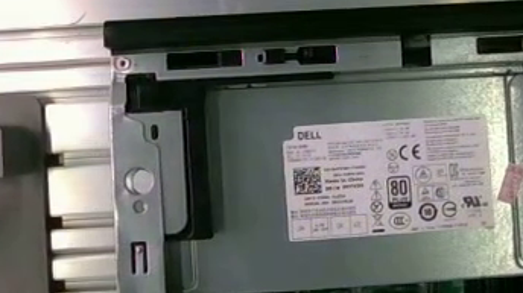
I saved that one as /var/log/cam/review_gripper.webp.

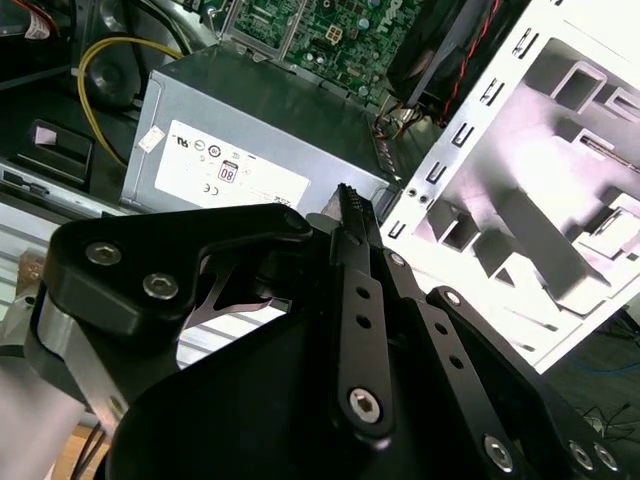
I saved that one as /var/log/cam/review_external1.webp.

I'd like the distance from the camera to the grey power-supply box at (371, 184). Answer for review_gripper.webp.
22cm
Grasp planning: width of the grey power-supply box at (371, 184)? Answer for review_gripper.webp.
8cm
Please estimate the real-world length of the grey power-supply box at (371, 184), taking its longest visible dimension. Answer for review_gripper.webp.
11cm
